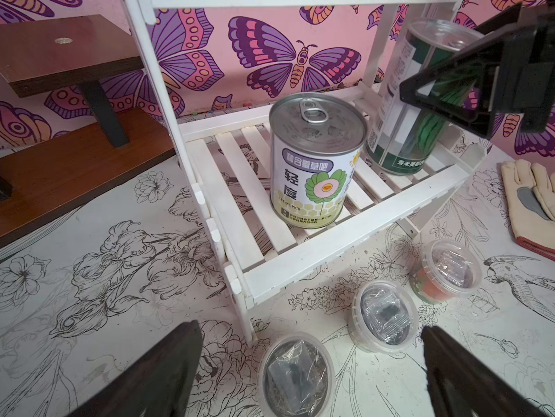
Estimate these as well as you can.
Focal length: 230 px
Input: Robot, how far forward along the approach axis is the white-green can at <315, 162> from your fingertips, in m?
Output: That'd be 0.090 m.
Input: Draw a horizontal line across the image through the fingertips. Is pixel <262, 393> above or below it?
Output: In the image, pixel <262, 393> is below the fingertips.
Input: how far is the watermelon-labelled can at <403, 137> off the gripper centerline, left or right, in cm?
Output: Maybe 9.3 cm right.
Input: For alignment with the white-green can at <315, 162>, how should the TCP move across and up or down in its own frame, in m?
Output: It's 0.003 m right and 0.041 m up in the gripper's frame.
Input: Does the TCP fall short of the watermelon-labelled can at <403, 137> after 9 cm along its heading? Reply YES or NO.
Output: YES
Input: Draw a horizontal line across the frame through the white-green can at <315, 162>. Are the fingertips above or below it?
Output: In the frame, the fingertips are below the white-green can at <315, 162>.
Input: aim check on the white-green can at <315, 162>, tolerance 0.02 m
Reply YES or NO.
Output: NO
